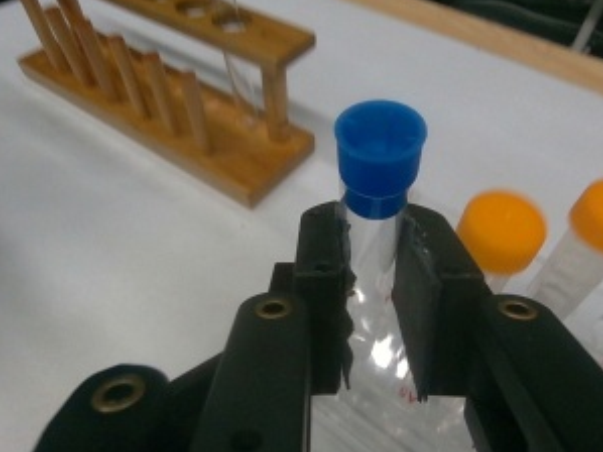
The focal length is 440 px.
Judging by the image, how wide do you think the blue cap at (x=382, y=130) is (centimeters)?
1.2 centimeters.
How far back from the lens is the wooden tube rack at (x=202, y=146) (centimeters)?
26.8 centimeters.
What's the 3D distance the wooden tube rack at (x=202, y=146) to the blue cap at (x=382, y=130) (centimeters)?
22.1 centimeters.
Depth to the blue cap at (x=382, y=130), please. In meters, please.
0.065 meters.
